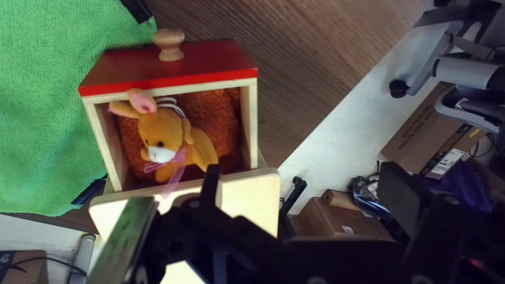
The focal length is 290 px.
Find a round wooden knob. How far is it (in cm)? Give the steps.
Position in the image: (167, 38)
Opposite edges: (168, 28), (168, 61)
Span in pixels = 61 - 28 = 33 px
True span ≈ 2.3 cm
Depth = focal length × true span / span in pixels = 290 × 2.3 / 33 = 20.2 cm
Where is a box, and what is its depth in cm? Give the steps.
Position in the image: (434, 139)
Opposite edges: (411, 115), (456, 161)
Span in pixels = √((456 - 411)² + (161 - 115)²) = 64 px
True span ≈ 29.2 cm
Depth = focal length × true span / span in pixels = 290 × 29.2 / 64 = 132.3 cm
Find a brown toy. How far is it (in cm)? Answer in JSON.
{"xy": [167, 132], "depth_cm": 20.3}
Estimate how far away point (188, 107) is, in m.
0.222
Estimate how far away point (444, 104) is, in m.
0.833
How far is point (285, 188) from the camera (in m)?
1.425
